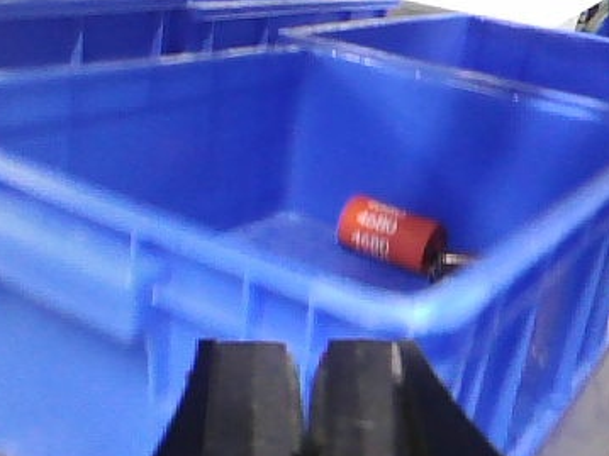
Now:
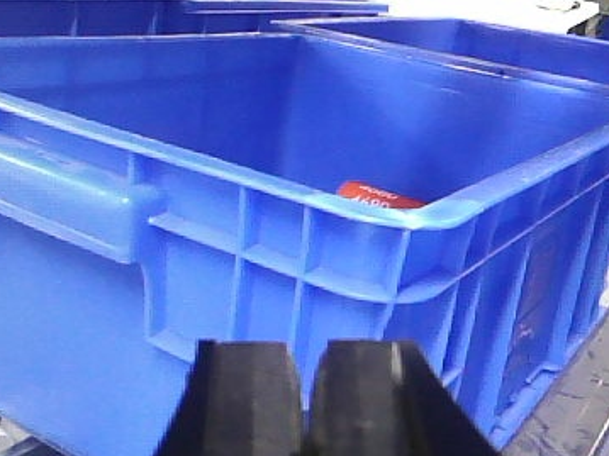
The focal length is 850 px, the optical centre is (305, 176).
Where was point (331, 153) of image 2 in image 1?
[338, 167]
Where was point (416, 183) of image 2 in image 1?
[423, 201]
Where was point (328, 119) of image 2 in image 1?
[335, 133]
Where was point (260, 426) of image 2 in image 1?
on the gripper
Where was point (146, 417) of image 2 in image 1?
out of view
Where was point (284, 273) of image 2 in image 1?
hidden
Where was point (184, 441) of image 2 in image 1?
on the gripper
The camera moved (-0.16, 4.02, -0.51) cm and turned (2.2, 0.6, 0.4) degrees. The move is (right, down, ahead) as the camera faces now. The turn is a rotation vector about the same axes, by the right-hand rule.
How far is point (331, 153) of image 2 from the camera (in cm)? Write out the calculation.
Same point in image 1: (338, 167)
Lens distortion: small
Without the rotation = (338, 167) rotated by (-2.2, -0.6, -0.4) degrees = (329, 199)
Parallax in y = 199 − 153 = 46 px
Pixels from centre = 199 − 176 = 23 px
Depth = (focal length × move down − pixels from centre × move ahead) ÷ parallax = (850 × 4.02 − 23 × (-0.51)) ÷ 46 = (3417 − (-11.73)) ÷ 46 = 3428.73 ÷ 46 = 74.5 cm
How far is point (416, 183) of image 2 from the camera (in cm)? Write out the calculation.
Same point in image 1: (423, 201)
Lens distortion: small
Without the rotation = (423, 201) rotated by (-2.2, -0.6, -0.4) degrees = (414, 233)
Parallax in y = 233 − 183 = 50 px
Pixels from centre = 233 − 176 = 57 px
Depth = (focal length × move down − pixels from centre × move ahead) ÷ parallax = (850 × 4.02 − 57 × (-0.51)) ÷ 50 = (3417 − (-29.07)) ÷ 50 = 3446.07 ÷ 50 = 68.9 cm
